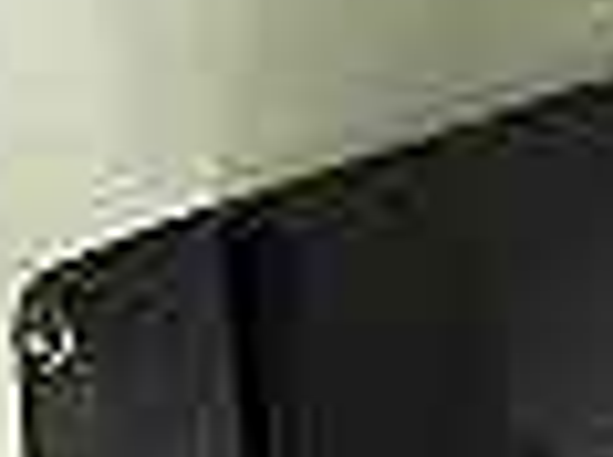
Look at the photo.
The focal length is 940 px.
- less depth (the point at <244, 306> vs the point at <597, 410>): the point at <597, 410>
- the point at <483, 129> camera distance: 52 centimetres
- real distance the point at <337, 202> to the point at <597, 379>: 24 centimetres
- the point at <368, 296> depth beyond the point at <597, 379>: 14 centimetres
